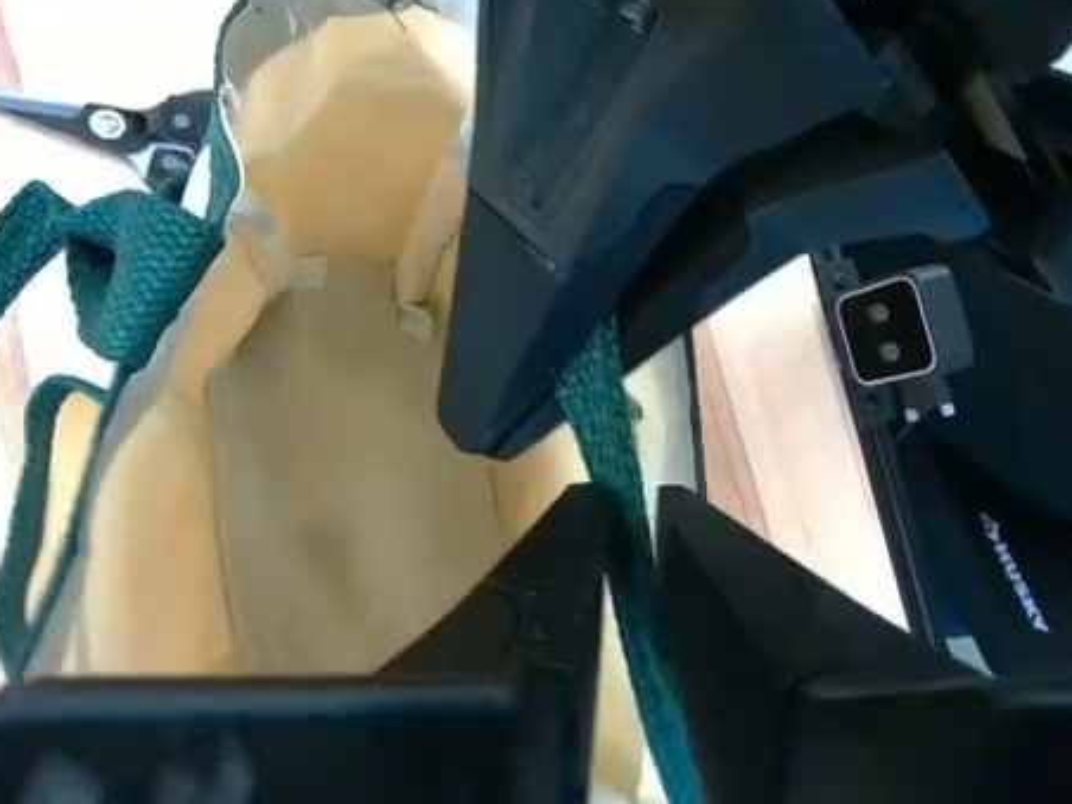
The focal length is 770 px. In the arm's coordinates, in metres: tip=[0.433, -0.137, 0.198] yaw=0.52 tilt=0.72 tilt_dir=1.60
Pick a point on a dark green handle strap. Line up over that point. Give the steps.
Dark green handle strap: pixel (605, 413)
Where the gripper would land: (396, 567)
Error right in the picture ≈ -0.007 m (measured parallel to the ground, though from here the point appears right of the landing spot)
Error up in the picture ≈ 0.013 m
Picture right, in the arm's axes = (cos(yaw), sin(yaw)) = (cos(0.52), sin(0.52)) = (0.868, 0.497)
Picture up, in the arm's axes = (-sin(yaw), cos(yaw)) = (-0.497, 0.868)
Move = error right · picture right + error up · picture up = -0.007 · (0.868, 0.497) + 0.013 · (-0.497, 0.868) = (-0.013, 0.008) m
New position = tip + move = (0.433, -0.137) + (-0.013, 0.008) = (0.420, -0.129) m
Length of the move = √((-0.013)² + 0.008²) = 0.015 m
Lined up to begin with (within 0.02 m)? 0.015 < 0.02, so yes
